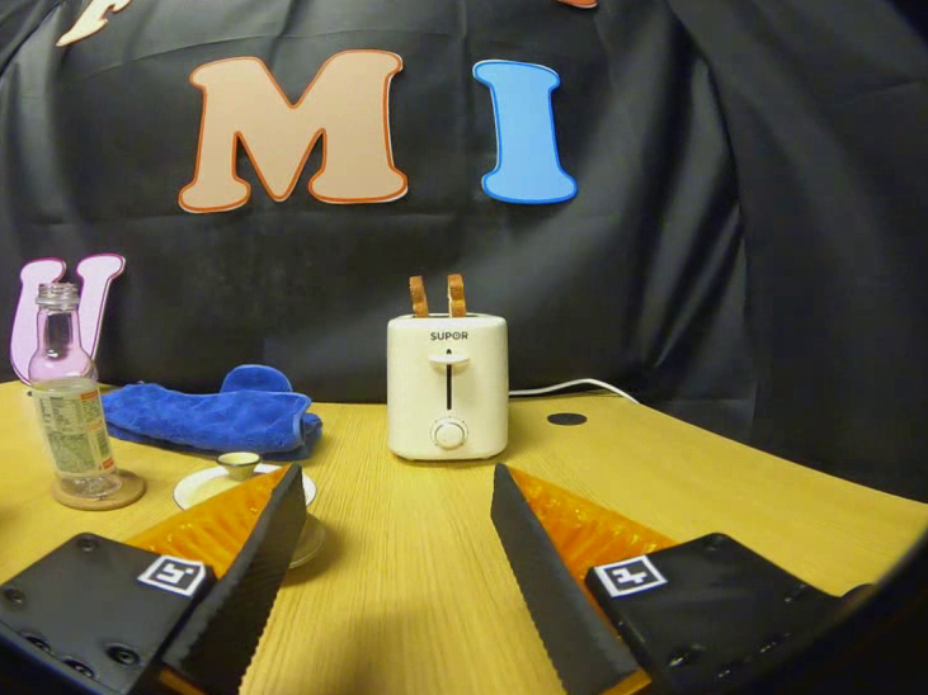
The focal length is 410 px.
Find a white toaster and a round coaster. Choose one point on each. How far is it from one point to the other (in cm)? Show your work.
White toaster: pixel (443, 348), depth ≈ 39.1 cm
Round coaster: pixel (133, 485), depth ≈ 27.0 cm
Difference in the image plane ≈ 31.2 cm
Depth difference = 39.1 - 27.0 = 12.1 cm
Distance = √(difference in the image plane² + depth difference²) = √(31.2² + 12.1²) = 33.5 cm
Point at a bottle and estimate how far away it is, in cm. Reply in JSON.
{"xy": [78, 415], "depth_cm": 22.8}
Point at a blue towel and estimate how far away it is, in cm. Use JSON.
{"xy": [251, 417], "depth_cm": 41.8}
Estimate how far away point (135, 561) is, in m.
0.058
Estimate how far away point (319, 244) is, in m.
0.641
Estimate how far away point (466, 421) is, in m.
0.388
